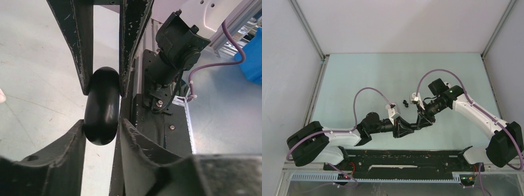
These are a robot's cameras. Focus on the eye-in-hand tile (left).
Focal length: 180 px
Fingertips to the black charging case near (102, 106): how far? 2.7 cm
